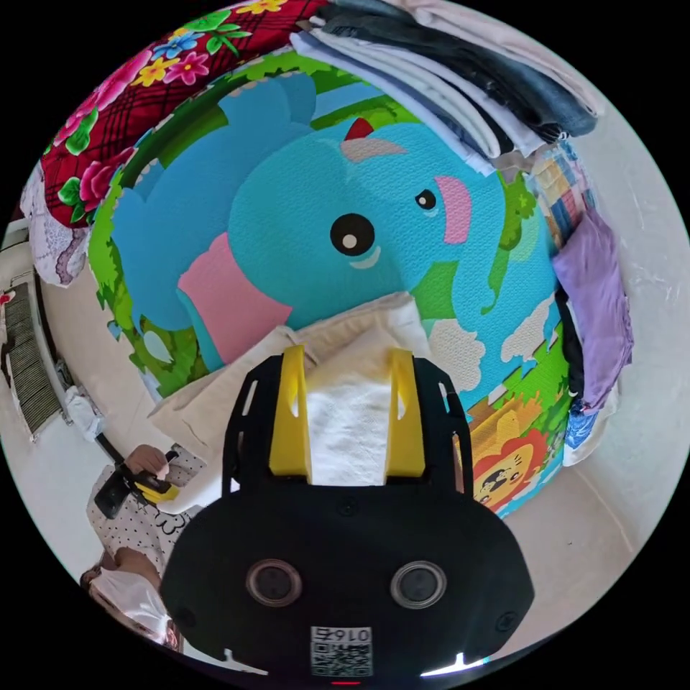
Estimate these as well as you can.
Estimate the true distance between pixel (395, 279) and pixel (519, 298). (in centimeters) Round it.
approx. 25 cm
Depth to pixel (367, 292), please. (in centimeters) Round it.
approx. 26 cm
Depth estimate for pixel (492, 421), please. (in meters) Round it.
approx. 0.36 m
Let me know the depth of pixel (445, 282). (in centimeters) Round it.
approx. 27 cm
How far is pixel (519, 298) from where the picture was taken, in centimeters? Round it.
approx. 28 cm
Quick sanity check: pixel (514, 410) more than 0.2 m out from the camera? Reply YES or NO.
YES
